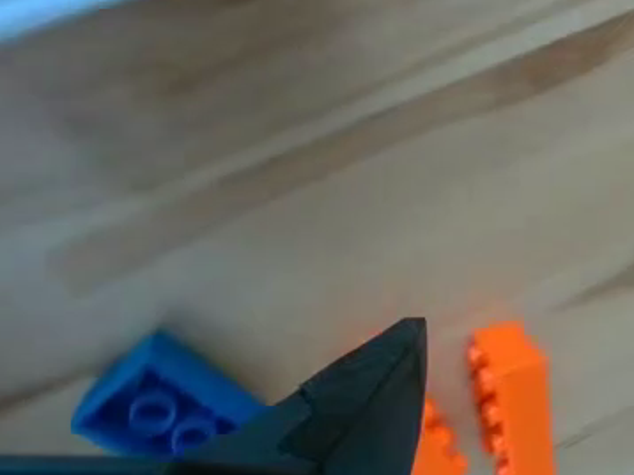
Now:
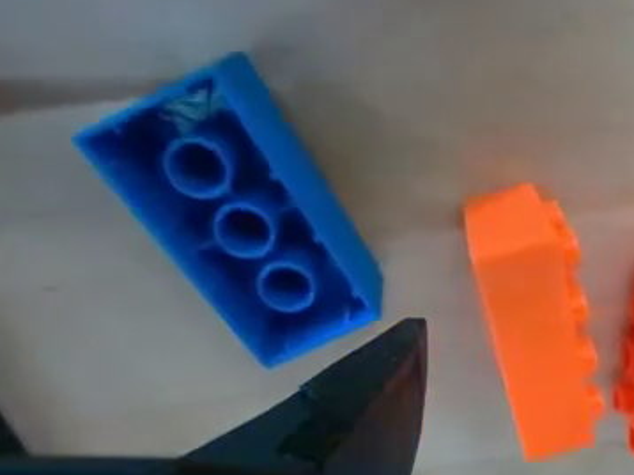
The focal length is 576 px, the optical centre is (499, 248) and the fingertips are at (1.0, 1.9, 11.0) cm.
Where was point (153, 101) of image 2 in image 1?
[116, 386]
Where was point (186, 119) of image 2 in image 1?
[136, 386]
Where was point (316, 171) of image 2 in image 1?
[232, 384]
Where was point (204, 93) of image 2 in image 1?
[145, 368]
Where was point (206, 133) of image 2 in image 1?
[151, 392]
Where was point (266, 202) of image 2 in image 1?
[200, 419]
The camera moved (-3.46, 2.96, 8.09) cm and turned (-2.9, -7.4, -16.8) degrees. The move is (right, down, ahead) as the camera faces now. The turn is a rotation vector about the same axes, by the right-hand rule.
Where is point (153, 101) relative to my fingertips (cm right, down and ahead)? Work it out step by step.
Match in image 1: (116, 386)
Lens distortion: small
With the camera's turn undone = (116, 386) rotated by (2.9, 7.4, 16.8) degrees = (199, 250)
Parallax in y = 250 - 101 = 149 px
Pixels from centre = 250 - 248 = 2 px
Depth = (focal length * move down - pixels from centre * move ahead) / parallax = (576 * 2.96 - 2 * 8.09) / 149 = (1704.96 - 16.18) / 149 = 1688.78 / 149 = 11.3 cm
Right of the camera = (x - centre x) * depth / focal length = (153 - 499) * 11.3 / 576 = -6.8 cm
Down from the camera = (y - centre y) * depth / focal length = (101 - 248) * 11.3 / 576 = -2.9 cm
From the fingertips = (right, down, depth) - fingertips = (-6.8, -2.9, 11.3) - (1.0, 1.9, 11.0) = (-7.8, -4.8, 0.3) cm
Between the fingers? no
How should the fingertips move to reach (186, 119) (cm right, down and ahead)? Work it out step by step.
Match in image 1: (136, 386)
Lens distortion: small
With the camera's turn undone = (136, 386) rotated by (2.9, 7.4, 16.8) degrees = (216, 256)
Parallax in y = 256 - 119 = 137 px
Pixels from centre = 256 - 248 = 8 px
Depth = (focal length * move down - pixels from centre * move ahead) / parallax = (576 * 2.96 - 8 * 8.09) / 137 = (1704.96 - 64.72) / 137 = 1640.24 / 137 = 12.0 cm
Right of the camera = (x - centre x) * depth / focal length = (186 - 499) * 12.0 / 576 = -6.5 cm
Down from the camera = (y - centre y) * depth / focal length = (119 - 248) * 12.0 / 576 = -2.7 cm
From the fingertips = (right, down, depth) - fingertips = (-6.5, -2.7, 12.0) - (1.0, 1.9, 11.0) = (-7.5, -4.6, 1.0) cm
Between the fingers? no
